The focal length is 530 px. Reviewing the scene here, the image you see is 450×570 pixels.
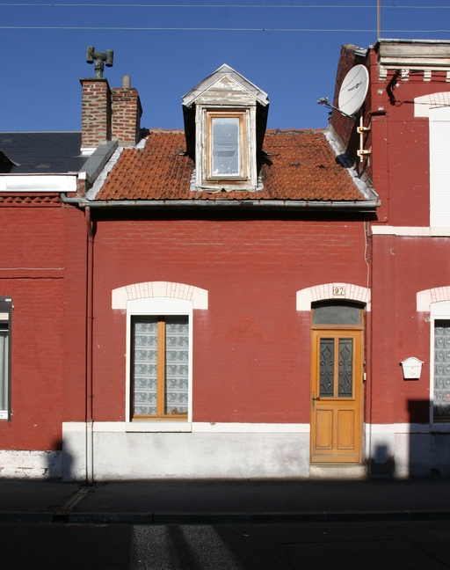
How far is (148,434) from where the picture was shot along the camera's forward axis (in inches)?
354

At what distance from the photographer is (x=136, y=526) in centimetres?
696

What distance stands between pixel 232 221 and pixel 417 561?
5807mm

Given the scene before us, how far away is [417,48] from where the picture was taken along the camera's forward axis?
967 centimetres

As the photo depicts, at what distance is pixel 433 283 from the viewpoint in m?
9.34

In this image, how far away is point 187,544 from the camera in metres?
6.34

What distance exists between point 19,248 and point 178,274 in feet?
9.45

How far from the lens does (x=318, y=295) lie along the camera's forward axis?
925cm

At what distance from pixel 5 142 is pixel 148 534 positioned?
10559 millimetres

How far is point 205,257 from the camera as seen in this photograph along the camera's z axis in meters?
9.28

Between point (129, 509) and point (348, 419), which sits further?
point (348, 419)

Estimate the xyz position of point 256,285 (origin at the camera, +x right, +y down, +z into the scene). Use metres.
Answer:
(0.55, 0.01, 9.27)

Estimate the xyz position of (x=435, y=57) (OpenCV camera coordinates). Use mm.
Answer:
(3856, -4161, 9648)

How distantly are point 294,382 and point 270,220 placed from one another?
2.87 meters

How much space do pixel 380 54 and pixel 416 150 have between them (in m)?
1.92

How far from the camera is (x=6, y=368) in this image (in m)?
9.52

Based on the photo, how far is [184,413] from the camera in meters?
9.32

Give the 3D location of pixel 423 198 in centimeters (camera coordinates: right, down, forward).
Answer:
(356, -155, 946)

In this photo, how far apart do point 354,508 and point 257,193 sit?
5.40m

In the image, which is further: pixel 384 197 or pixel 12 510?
pixel 384 197
